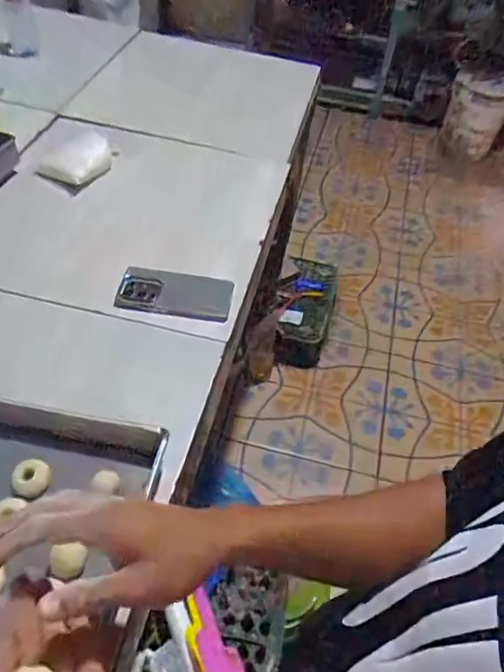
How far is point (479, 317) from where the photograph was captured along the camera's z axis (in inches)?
84.76

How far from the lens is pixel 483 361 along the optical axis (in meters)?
2.012

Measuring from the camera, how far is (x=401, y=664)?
29.7 centimetres

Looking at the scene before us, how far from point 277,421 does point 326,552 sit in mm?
1290

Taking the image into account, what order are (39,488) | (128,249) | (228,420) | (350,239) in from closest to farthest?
(39,488) → (128,249) → (228,420) → (350,239)

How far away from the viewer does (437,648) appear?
0.274 m

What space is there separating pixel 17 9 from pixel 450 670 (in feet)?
4.675

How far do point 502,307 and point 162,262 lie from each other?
1.466 meters

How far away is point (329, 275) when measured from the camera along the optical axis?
2.074 m

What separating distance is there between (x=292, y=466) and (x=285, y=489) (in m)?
0.077

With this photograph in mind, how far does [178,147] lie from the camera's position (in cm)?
112.7

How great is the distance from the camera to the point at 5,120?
3.732 feet

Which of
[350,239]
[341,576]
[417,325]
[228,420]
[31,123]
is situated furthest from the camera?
[350,239]

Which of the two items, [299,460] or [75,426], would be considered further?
[299,460]

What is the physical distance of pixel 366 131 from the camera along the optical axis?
2.358m

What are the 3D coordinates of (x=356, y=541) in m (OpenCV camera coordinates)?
(0.081, 0.159, 0.410)

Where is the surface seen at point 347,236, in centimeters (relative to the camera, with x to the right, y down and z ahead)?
(45.6, -47.3, 252.3)

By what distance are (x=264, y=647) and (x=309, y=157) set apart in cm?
191.6

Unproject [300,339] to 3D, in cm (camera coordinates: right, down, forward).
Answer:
(18.2, 1.2, 198.7)

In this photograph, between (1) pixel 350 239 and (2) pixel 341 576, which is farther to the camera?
(1) pixel 350 239

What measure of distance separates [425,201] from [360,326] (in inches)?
37.06

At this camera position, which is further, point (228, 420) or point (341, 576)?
point (228, 420)

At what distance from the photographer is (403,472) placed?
1.692 m
